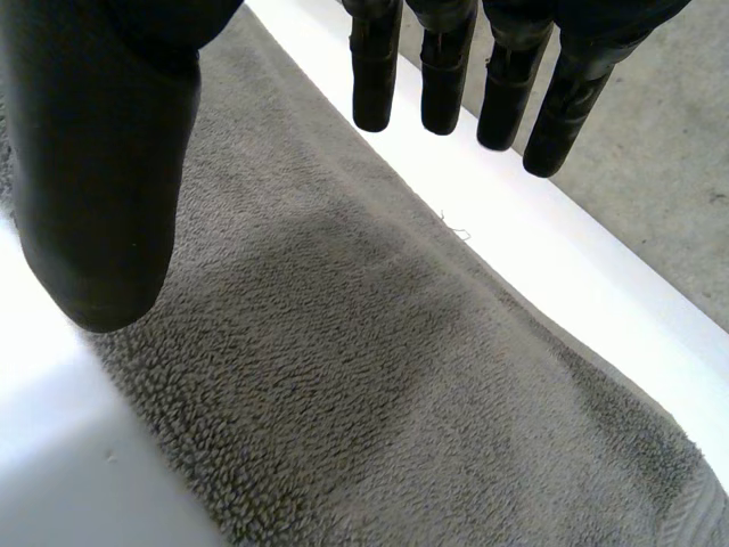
(1) Pixel [640, 213] — depth? (Unit: centimeters) Digits only.
Solution: 56
(2) I want to know how far pixel [717, 222] is from the camera. (Unit: centimeters) Digits only.
Solution: 52
(3) Need to know how much deeper pixel [609, 160] is than pixel [464, 214]. (Unit: centimeters) Digits only.
Solution: 12
(4) Checking: how far is pixel [633, 221] from my camera right now? (Unit: centimeters) Digits only.
Solution: 57
(5) farther from camera: pixel [676, 269] than pixel [605, 343]? (yes/no)
Solution: Yes.
(6) Can you estimate how far pixel [609, 160] is from pixel [676, 269]? (Unit: centimeters) Digits only.
Solution: 16
